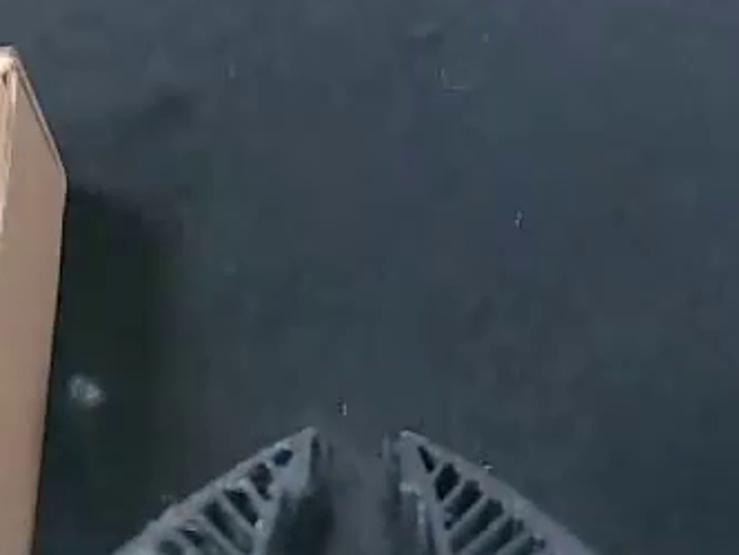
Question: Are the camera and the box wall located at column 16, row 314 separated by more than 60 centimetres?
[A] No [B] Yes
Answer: [A] No

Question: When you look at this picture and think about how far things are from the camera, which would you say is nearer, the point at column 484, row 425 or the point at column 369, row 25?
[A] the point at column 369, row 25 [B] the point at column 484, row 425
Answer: [B] the point at column 484, row 425

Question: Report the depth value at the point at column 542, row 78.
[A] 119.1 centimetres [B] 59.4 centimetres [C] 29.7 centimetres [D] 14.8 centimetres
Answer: [C] 29.7 centimetres

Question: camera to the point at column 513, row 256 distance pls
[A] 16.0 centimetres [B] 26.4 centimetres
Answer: [B] 26.4 centimetres

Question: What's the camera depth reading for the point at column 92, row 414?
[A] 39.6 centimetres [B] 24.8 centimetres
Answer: [B] 24.8 centimetres

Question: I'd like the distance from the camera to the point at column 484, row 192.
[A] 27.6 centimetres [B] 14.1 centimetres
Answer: [A] 27.6 centimetres

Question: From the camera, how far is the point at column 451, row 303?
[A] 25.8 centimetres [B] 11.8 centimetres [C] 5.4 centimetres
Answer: [A] 25.8 centimetres

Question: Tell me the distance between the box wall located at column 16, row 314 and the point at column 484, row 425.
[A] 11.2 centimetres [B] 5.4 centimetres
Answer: [A] 11.2 centimetres

